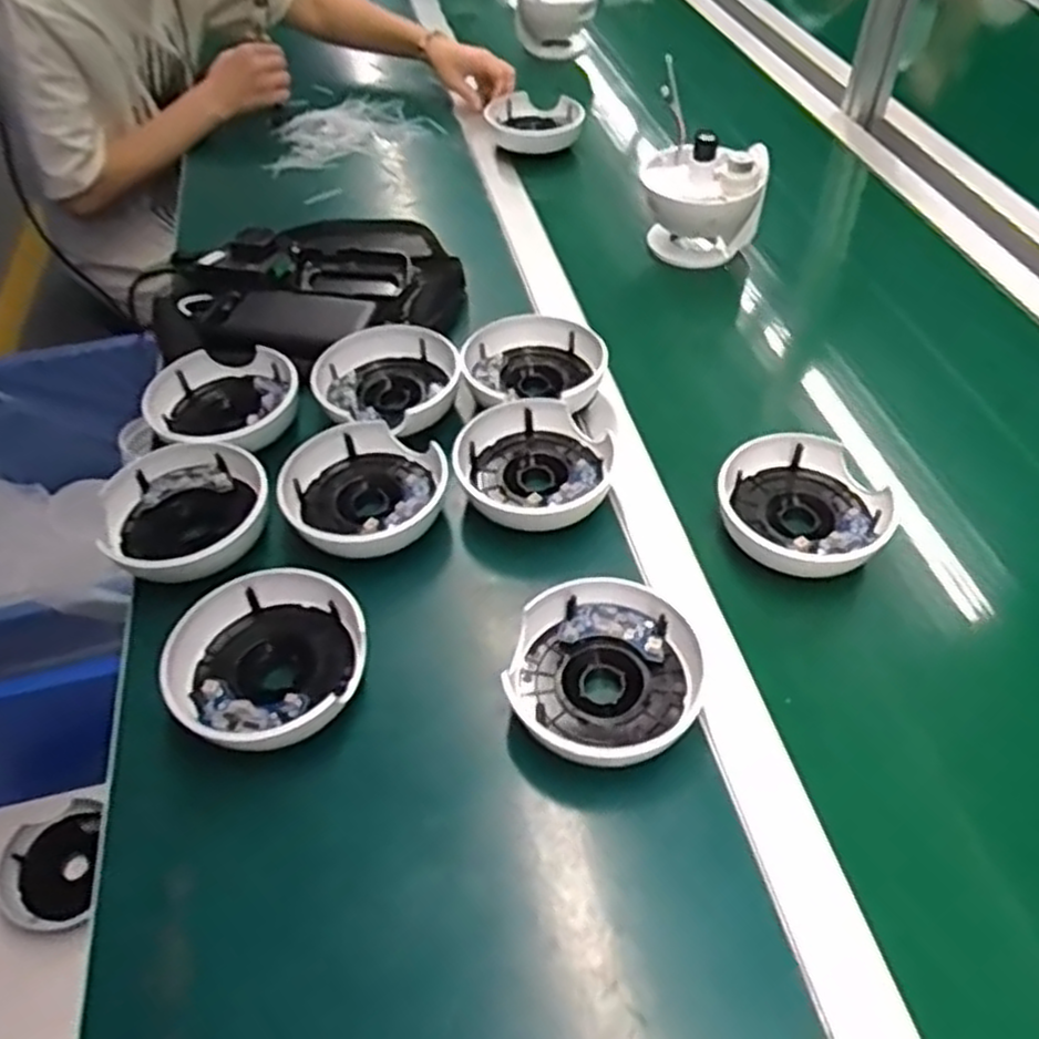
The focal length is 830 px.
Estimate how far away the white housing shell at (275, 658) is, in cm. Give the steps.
Endpoints: (159, 658), (367, 658)
Actual span ≈ 12.9 cm
Span in pixels = 367 - 159 = 208 px
Distance = focal length × actual span / span in pixels = 830 × 12.9 / 208 = 51.5 cm
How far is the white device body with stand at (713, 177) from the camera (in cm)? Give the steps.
Endpoints: (666, 55), (711, 268)
Actual span ≈ 22.2 cm
Span in pixels = √((711 - 666)² + (268 - 55)²) = 218 px
Distance = focal length × actual span / span in pixels = 830 × 22.2 / 218 = 84.5 cm
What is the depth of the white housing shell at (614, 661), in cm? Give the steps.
Endpoints: (500, 674), (704, 674)
Actual span ≈ 12.4 cm
Span in pixels = 704 - 500 = 204 px
Distance = focal length × actual span / span in pixels = 830 × 12.4 / 204 = 50.5 cm
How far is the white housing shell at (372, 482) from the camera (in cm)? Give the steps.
Endpoints: (276, 490), (446, 490)
Actual span ≈ 12.6 cm
Span in pixels = 446 - 276 = 170 px
Distance = focal length × actual span / span in pixels = 830 × 12.6 / 170 = 61.5 cm
